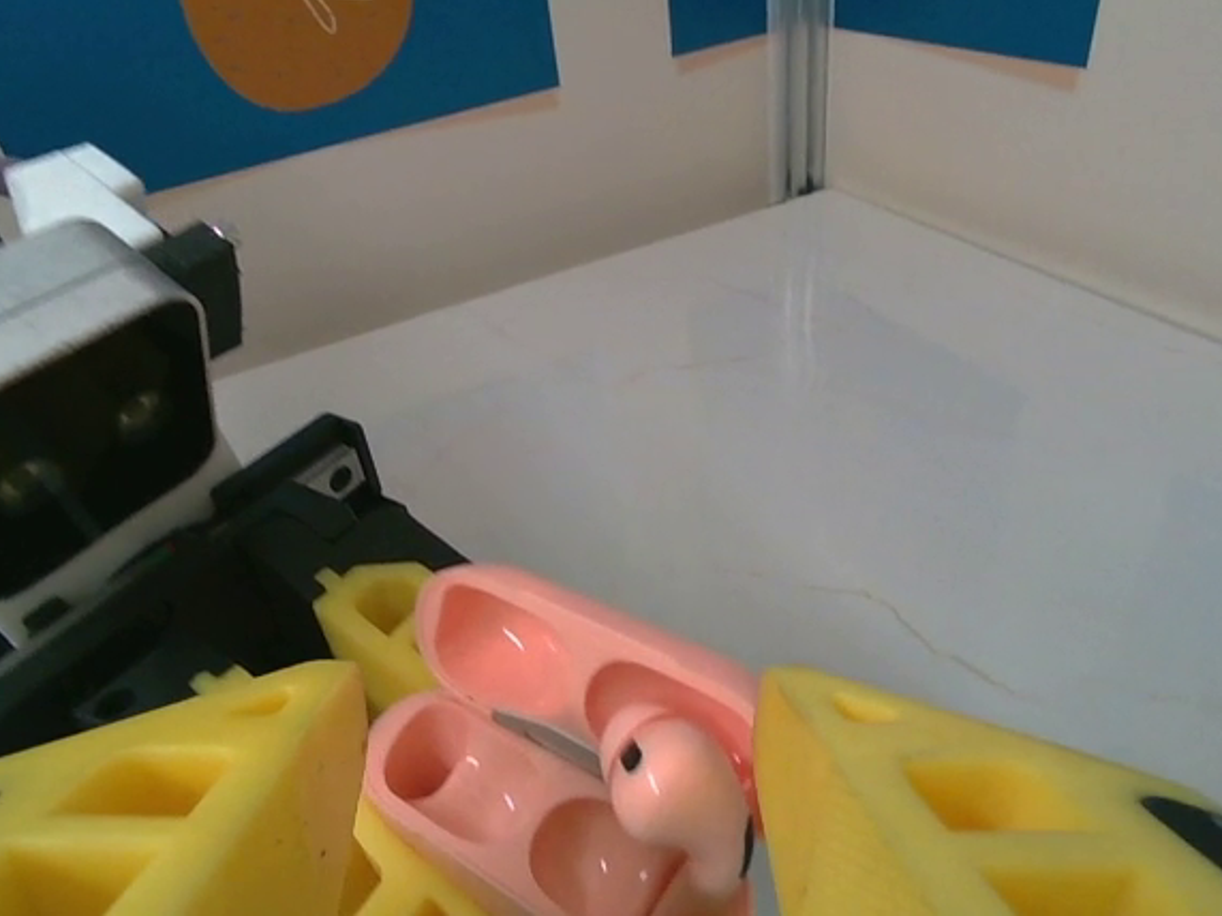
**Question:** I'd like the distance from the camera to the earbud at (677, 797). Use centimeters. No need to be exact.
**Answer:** The distance from the camera to the earbud at (677, 797) is 10 cm.

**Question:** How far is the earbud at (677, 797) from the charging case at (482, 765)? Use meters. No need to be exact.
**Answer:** distance from the earbud at (677, 797) to the charging case at (482, 765) is roughly 0.03 m

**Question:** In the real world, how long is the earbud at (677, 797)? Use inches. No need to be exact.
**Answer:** The overall length of the earbud at (677, 797) works out to 1 in.

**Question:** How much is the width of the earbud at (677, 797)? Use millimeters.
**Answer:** The physical width of the earbud at (677, 797) comes out to 14 mm.

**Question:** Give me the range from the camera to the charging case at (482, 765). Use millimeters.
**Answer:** The distance between the lens and the charging case at (482, 765) is 116 mm.

